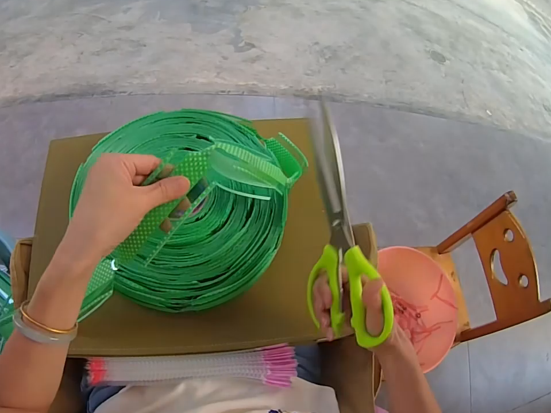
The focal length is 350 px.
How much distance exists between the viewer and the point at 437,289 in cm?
66.6

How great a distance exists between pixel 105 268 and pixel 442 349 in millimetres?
598

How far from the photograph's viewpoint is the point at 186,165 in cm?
29.8

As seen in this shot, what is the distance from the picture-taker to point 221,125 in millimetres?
488

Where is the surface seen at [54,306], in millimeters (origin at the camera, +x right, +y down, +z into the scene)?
(-174, 80, 233)

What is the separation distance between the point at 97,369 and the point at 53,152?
35.5 cm

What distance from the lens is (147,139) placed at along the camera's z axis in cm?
45.7

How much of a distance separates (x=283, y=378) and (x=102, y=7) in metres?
1.873

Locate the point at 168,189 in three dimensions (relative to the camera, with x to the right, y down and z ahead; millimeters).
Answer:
(-89, -15, 285)

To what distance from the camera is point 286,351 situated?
399 mm

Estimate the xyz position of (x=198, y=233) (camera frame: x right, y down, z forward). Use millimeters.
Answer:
(-90, 31, 403)

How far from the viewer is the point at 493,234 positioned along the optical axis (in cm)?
61.6

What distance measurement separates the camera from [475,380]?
2.883ft

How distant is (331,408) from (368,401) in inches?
2.04

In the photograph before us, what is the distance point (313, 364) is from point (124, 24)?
163.7 centimetres

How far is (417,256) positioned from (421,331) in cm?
15.5

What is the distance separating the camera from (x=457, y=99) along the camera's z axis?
60.61 inches

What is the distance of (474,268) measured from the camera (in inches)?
42.20
